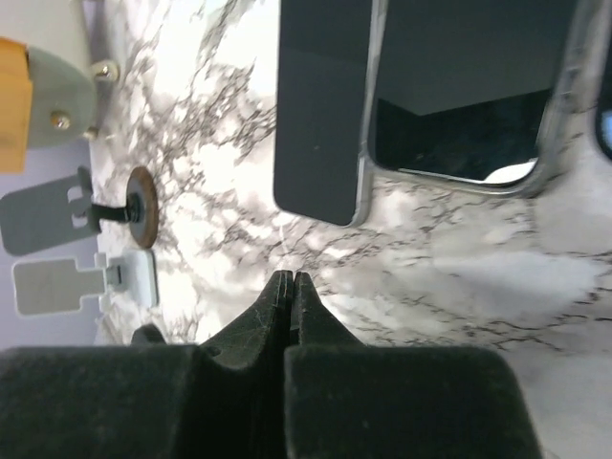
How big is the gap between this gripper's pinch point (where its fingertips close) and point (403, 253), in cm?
5.2

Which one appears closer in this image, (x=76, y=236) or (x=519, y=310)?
(x=519, y=310)

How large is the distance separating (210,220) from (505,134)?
237mm

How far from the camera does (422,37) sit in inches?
5.53

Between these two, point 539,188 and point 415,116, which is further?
point 415,116

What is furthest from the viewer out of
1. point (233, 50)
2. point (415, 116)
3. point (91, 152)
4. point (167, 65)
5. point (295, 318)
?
point (91, 152)

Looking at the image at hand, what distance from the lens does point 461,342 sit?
5.89 inches

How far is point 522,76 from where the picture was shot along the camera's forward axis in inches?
4.57

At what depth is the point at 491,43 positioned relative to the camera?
0.122 metres

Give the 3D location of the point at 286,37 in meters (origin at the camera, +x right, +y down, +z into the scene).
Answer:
(-0.012, -0.107, 0.204)

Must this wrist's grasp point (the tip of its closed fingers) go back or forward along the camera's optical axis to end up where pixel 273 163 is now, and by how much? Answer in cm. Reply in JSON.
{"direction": "forward", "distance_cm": 8.7}

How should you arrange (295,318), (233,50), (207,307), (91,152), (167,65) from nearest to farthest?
1. (295,318)
2. (233,50)
3. (207,307)
4. (167,65)
5. (91,152)

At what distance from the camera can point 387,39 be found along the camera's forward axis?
152mm

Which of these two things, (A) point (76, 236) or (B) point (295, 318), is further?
(A) point (76, 236)

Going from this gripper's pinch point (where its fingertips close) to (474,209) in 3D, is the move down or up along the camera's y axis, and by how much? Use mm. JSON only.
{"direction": "up", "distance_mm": 28}

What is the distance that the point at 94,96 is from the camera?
475mm

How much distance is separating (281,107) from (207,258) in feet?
0.519

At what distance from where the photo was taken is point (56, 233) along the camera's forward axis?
0.371 metres

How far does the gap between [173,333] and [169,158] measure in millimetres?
181

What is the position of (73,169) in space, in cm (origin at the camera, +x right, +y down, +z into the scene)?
(-42.0, -11.2, 66.1)

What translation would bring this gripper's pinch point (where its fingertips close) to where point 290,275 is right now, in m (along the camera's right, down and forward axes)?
(-0.001, -0.003, -0.009)

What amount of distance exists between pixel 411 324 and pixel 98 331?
0.604m

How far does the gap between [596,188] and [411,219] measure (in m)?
0.067

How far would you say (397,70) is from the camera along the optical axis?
0.150 meters

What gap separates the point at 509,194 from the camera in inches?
4.78

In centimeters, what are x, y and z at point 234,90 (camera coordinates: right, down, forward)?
(-5.2, -10.0, 26.4)

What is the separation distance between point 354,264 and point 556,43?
0.393ft
